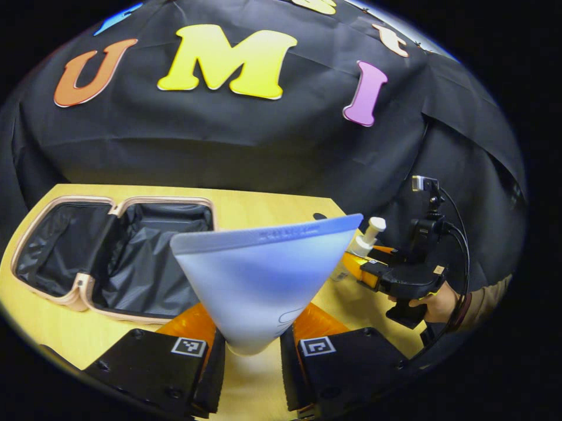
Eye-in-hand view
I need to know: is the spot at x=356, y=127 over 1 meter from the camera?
no

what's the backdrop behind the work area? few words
Black cloth with colorful letters

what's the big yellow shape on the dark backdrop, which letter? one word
M

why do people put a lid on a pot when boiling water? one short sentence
The lid traps heat so the water boils faster.

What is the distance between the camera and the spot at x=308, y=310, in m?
0.108

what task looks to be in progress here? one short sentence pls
A gripper is holding up a tube, possibly to pack it into the open case.

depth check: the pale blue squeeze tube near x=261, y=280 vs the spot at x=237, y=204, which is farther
spot at x=237, y=204

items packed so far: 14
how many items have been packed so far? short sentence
14 items have been packed so far.

